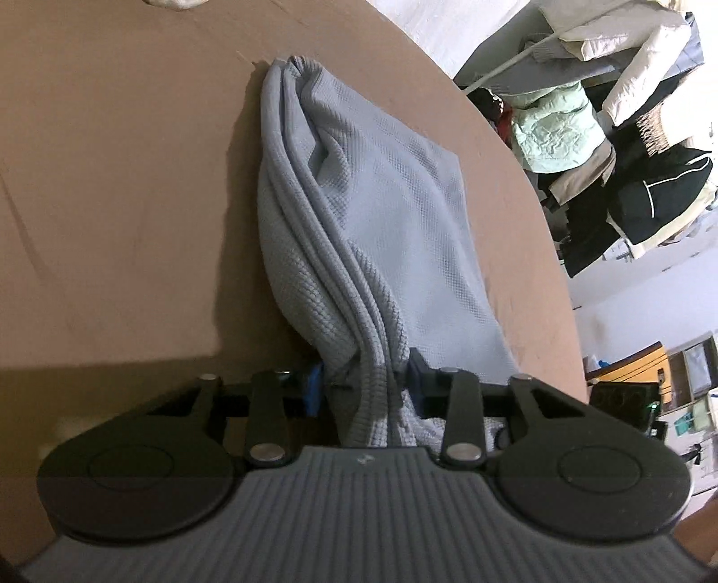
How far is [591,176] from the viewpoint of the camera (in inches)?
46.10

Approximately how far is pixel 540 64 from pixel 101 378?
143.3cm

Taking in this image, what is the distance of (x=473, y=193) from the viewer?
1.313 ft

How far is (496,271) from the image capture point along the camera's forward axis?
1.173ft

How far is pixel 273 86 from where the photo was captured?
17.4cm

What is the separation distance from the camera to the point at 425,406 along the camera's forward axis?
105 millimetres

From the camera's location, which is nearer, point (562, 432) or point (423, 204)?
point (562, 432)

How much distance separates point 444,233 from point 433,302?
6.7 cm

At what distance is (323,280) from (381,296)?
0.084 ft

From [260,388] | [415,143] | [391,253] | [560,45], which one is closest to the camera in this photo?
[260,388]

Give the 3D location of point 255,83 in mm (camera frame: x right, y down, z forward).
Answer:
(-72, -142, 185)

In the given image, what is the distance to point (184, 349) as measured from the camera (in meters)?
0.115

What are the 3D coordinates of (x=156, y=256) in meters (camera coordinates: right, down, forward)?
(-0.083, -0.015, 0.116)

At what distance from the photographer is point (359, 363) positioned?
0.134 metres

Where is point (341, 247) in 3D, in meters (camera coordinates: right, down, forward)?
(-0.009, -0.021, 0.150)

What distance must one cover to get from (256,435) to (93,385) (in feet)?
0.226

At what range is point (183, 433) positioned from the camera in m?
0.065

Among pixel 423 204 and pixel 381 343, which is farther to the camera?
pixel 423 204

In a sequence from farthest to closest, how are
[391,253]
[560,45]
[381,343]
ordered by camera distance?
[560,45]
[391,253]
[381,343]

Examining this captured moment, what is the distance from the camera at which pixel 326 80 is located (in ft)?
0.678

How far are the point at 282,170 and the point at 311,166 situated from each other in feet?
0.092

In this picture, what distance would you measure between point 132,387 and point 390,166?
0.211 meters

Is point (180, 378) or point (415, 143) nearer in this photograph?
point (180, 378)
